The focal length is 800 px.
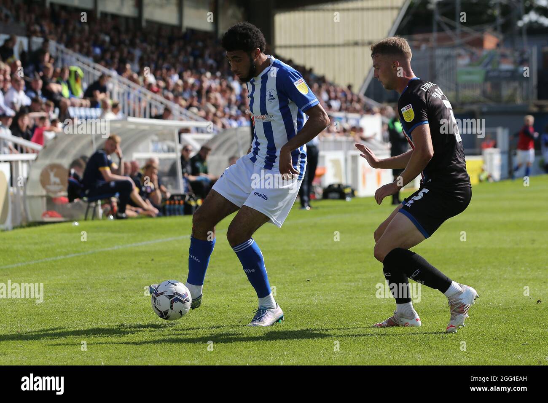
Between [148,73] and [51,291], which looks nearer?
[51,291]

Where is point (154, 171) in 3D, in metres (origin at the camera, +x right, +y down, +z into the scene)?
(-2.45, -0.62, 16.45)

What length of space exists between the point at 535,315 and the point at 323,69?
133 feet

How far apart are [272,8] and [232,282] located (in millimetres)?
35120

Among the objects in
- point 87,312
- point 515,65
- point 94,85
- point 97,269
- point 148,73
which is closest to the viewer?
point 87,312

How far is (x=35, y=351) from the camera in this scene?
200 inches

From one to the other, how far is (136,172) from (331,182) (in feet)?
24.3

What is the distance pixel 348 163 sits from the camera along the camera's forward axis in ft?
75.3

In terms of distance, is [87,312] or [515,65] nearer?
[87,312]

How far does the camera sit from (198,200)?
54.9ft

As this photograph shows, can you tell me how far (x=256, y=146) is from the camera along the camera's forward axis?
19.9 ft

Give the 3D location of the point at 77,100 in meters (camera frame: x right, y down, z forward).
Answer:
(-4.91, -2.54, 20.06)

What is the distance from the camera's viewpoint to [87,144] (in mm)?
15727

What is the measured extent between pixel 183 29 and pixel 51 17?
946 centimetres

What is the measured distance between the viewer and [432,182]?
5.58 m

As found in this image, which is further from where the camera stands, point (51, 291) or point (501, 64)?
point (501, 64)

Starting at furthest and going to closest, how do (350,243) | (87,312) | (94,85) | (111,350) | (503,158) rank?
(503,158) > (94,85) > (350,243) > (87,312) > (111,350)

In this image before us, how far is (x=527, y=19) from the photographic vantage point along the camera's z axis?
74688mm

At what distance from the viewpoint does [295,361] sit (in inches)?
186

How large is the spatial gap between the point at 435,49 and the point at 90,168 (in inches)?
1456

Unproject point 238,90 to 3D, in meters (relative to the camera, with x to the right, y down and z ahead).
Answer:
(-1.39, -4.40, 31.62)

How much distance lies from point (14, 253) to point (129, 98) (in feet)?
43.5

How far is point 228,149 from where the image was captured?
69.8 ft
